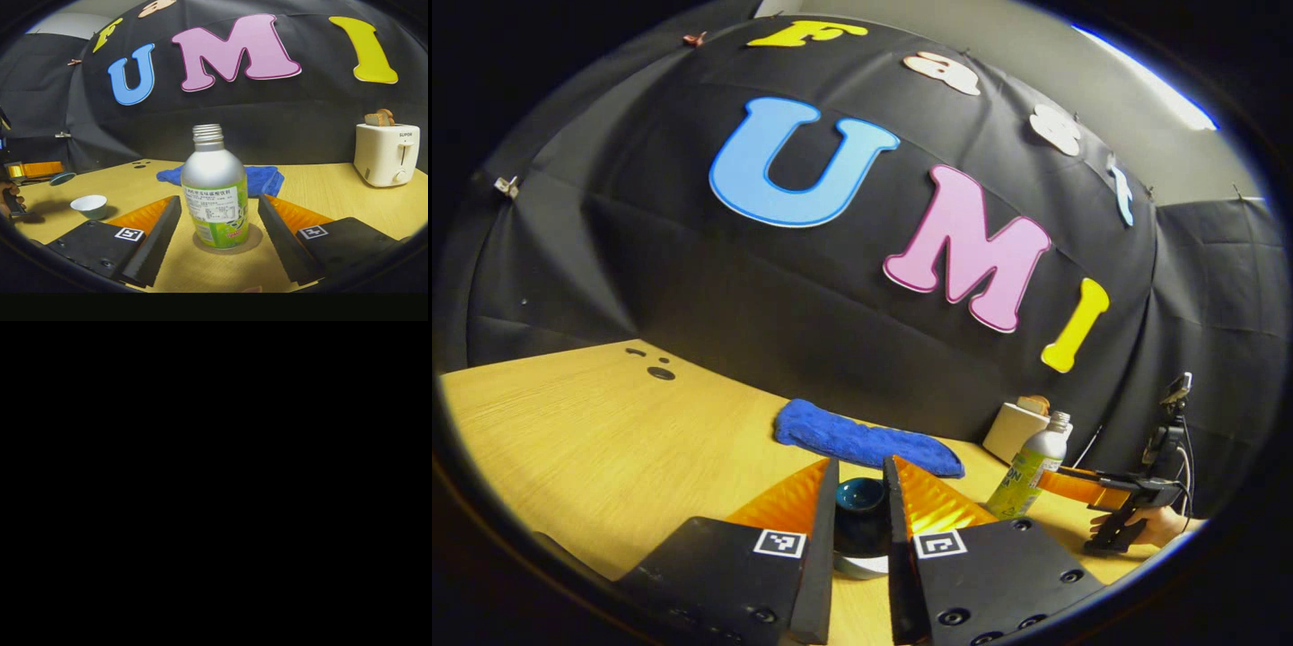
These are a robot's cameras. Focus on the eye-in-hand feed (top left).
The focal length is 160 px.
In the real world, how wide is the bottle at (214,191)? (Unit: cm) 6.9 cm
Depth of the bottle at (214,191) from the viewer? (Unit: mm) 144 mm
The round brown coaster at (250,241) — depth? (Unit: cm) 18.6 cm
